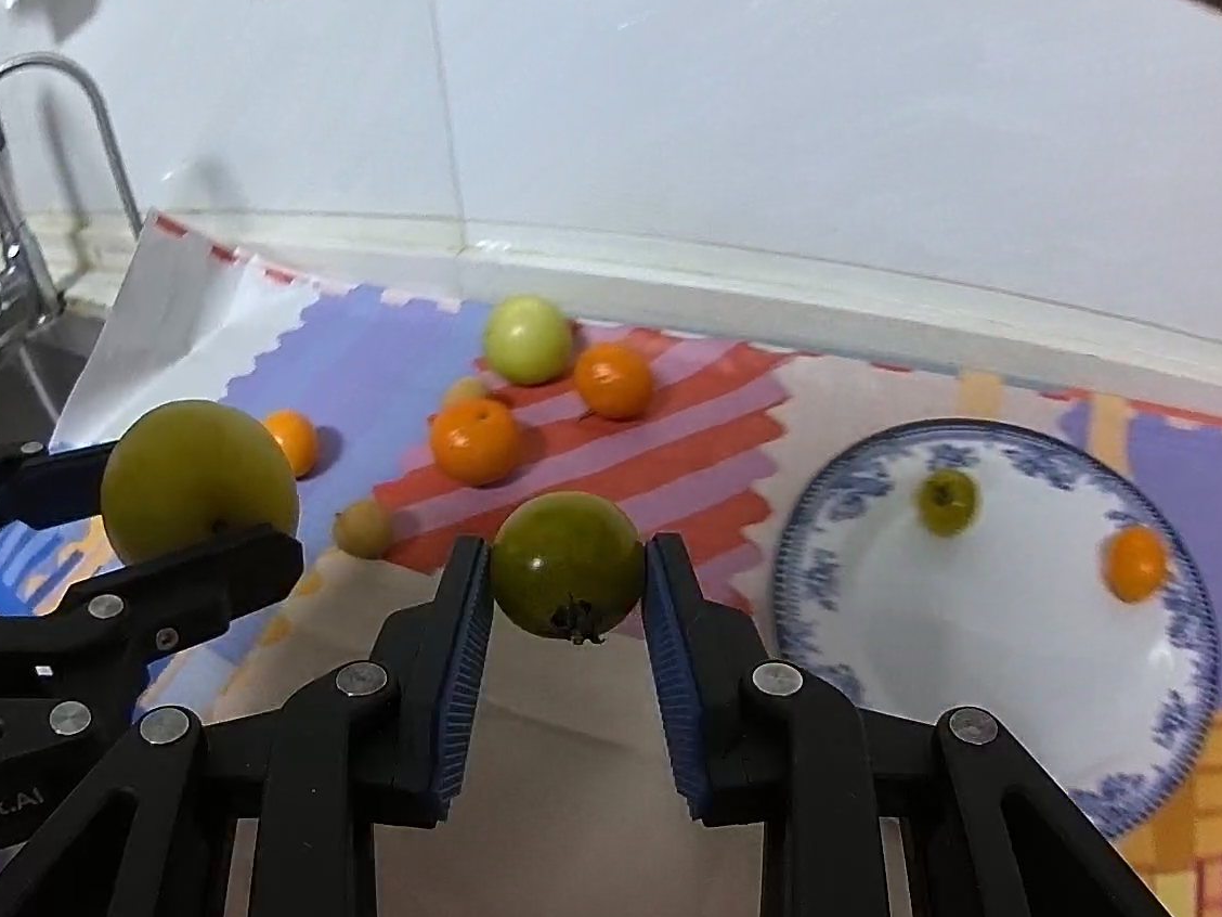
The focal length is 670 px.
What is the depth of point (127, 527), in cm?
11.5
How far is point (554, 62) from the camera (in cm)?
32.8
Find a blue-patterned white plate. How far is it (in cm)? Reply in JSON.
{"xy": [999, 618], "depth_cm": 21.6}
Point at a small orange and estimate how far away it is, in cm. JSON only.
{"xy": [613, 377], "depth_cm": 32.2}
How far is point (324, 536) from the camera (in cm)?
28.6
